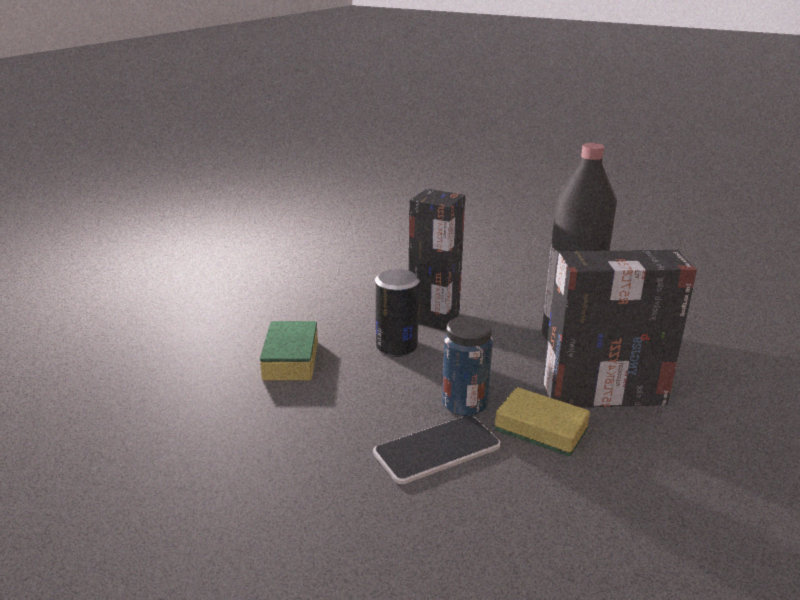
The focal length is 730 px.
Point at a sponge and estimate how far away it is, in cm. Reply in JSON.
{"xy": [289, 350], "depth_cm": 105.8}
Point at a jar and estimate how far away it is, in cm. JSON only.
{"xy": [467, 365], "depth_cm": 93.9}
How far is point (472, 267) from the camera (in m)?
1.409
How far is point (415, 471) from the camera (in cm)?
87.0
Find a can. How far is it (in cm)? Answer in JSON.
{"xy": [397, 312], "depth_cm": 107.6}
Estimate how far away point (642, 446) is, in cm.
92.8
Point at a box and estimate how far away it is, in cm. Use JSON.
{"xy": [437, 254], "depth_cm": 113.3}
